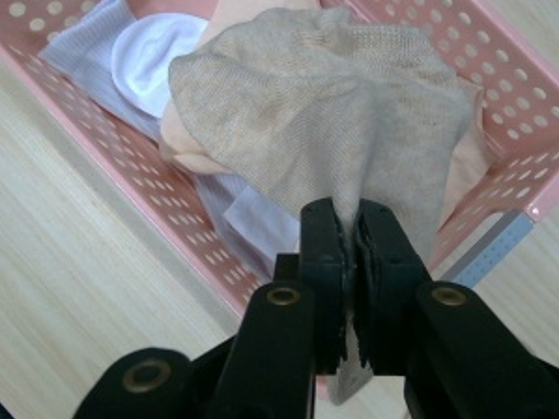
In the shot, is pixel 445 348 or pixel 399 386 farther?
pixel 399 386

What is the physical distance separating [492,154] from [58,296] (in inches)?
12.96

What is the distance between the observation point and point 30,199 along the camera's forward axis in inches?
12.16

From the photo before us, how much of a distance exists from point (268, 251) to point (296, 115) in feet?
0.501

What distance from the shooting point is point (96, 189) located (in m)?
0.306

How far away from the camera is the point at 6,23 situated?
0.803 ft

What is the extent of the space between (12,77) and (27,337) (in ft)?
0.629

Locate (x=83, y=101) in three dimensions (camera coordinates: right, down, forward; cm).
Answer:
(-12.7, -7.0, 27.1)

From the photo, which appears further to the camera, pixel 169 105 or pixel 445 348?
pixel 169 105

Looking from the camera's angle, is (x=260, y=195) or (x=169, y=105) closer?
(x=260, y=195)

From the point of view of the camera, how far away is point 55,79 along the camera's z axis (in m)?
0.259

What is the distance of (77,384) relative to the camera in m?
0.301

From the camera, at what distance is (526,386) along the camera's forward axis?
0.049 metres

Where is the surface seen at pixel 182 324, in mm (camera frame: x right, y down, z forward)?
(-69, 83, 297)

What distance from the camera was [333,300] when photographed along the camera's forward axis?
0.079 metres

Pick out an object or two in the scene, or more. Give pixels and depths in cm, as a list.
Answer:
- pink basket (530, 96): 22.6 cm
- beige sock (324, 103): 11.9 cm

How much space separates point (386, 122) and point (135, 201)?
5.69 inches

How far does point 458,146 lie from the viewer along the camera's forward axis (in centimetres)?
27.6
